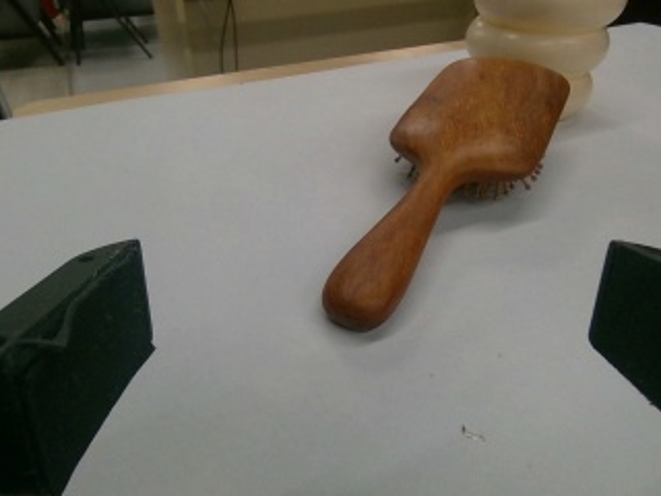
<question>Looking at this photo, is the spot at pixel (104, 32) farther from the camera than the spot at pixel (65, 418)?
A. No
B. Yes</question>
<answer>B. Yes</answer>
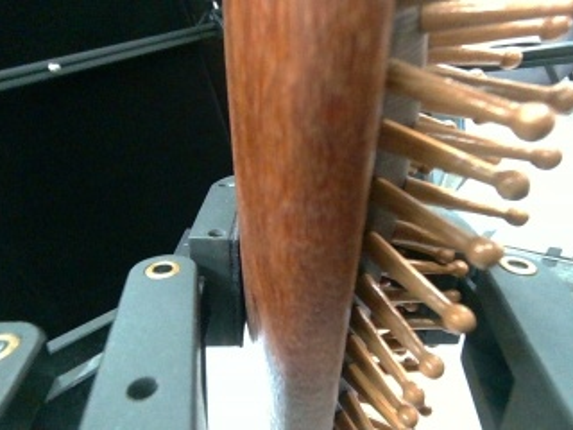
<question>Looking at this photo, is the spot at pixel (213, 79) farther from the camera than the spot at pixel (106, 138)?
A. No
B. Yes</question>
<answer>B. Yes</answer>
